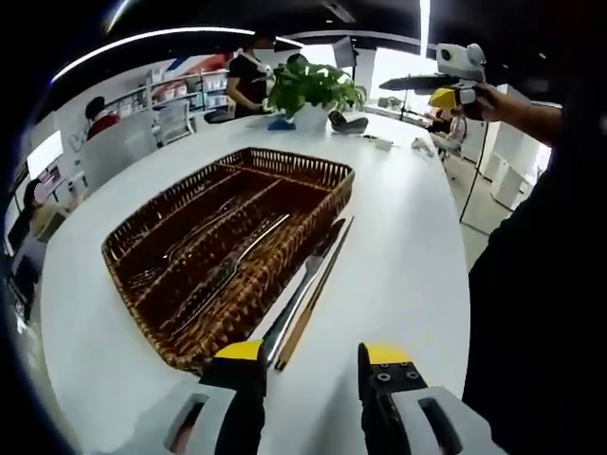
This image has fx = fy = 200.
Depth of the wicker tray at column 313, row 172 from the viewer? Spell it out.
Three hundred fifty-three millimetres.
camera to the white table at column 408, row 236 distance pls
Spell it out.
Two hundred seventy-three millimetres.
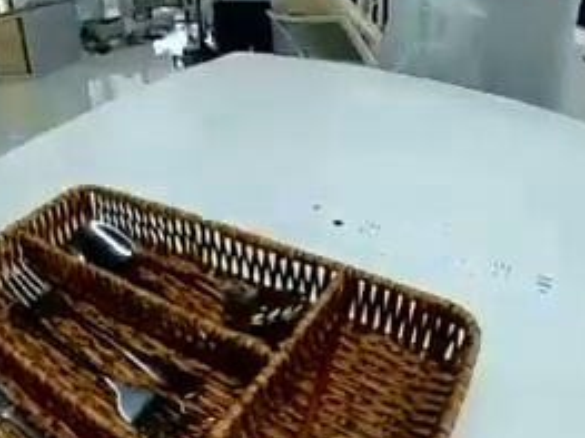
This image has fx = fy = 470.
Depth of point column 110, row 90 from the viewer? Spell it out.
Three thousand seven hundred one millimetres.
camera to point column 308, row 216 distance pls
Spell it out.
Four hundred fifty-eight millimetres.
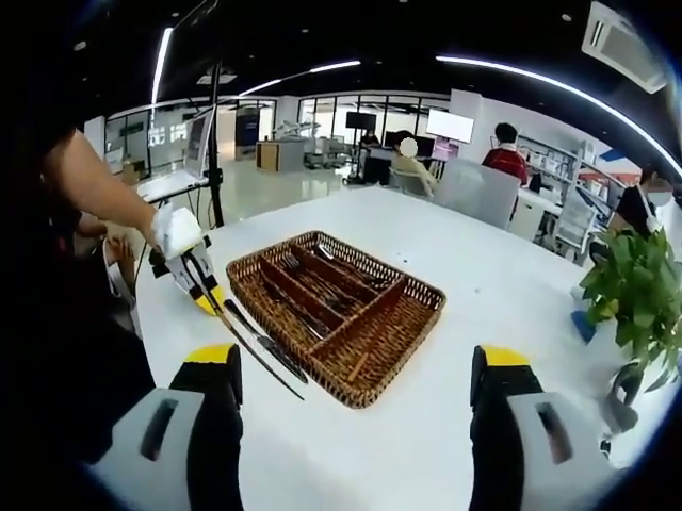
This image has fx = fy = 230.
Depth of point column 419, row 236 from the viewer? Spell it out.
Seven hundred seven millimetres.
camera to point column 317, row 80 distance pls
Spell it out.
Five thousand ninety-three millimetres.
